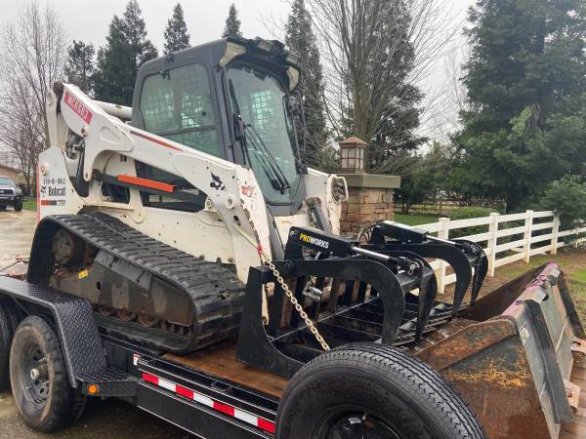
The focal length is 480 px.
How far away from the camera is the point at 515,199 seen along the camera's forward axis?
14.5 metres

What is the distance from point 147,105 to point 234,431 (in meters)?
2.83

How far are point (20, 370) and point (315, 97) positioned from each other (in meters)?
9.96

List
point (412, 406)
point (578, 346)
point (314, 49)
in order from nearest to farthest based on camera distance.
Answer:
point (412, 406) → point (578, 346) → point (314, 49)

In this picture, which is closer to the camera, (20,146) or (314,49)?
(314,49)

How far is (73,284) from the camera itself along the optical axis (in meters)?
4.06

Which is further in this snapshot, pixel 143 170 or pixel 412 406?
pixel 143 170

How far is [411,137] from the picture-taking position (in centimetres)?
1312

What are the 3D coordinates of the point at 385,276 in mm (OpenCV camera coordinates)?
(479, 297, 2480)

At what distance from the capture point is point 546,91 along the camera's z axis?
14.5 meters

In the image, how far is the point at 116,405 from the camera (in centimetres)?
407

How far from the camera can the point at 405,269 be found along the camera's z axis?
8.90 feet

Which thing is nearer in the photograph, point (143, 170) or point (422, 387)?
point (422, 387)

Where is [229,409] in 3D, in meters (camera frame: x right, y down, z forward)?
(-0.35, 1.04, 2.63)

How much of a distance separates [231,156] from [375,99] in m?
9.34

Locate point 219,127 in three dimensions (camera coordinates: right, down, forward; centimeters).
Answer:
(-56, -70, 362)

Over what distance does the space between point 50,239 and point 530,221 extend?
33.7 ft

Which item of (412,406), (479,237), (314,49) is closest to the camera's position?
(412,406)

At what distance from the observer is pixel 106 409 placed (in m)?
3.99

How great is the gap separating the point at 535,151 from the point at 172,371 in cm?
1283

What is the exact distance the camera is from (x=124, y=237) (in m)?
3.84

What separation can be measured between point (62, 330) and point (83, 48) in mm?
36470

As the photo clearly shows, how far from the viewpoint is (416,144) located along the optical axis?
1455 centimetres
